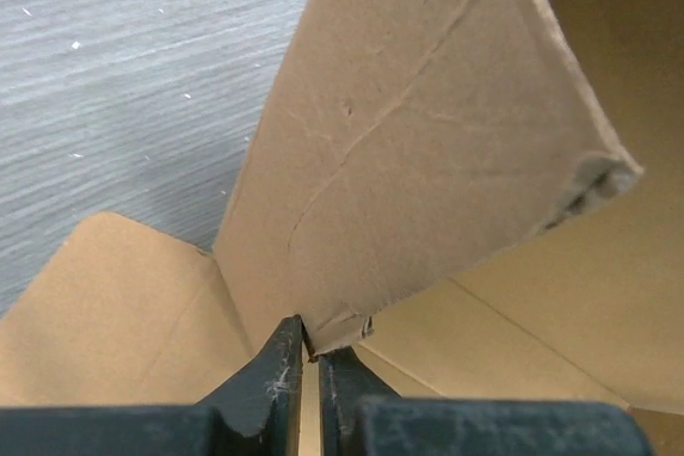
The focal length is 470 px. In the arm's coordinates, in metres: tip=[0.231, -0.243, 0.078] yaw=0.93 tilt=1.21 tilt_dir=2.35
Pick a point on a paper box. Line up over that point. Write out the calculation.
Paper box: pixel (443, 122)
Going straight down, the gripper lands at: (304, 327)
Offset right in the image ≈ -0.004 m
Offset up in the image ≈ 0.022 m
Image right, in the arm's axes = (cos(yaw), sin(yaw)) = (cos(0.93), sin(0.93)) = (0.598, 0.802)
Image up, in the arm's axes = (-sin(yaw), cos(yaw)) = (-0.802, 0.598)
Move = offset right · image right + offset up · image up = -0.004 · (0.598, 0.802) + 0.022 · (-0.802, 0.598) = (-0.020, 0.010) m
New position = tip + move = (0.231, -0.243) + (-0.020, 0.010) = (0.211, -0.233) m
Length of the move = √((-0.020)² + 0.010²) = 0.022 m
Lined up before the move (within 0.02 m)? 0.022 ≥ 0.02, so no
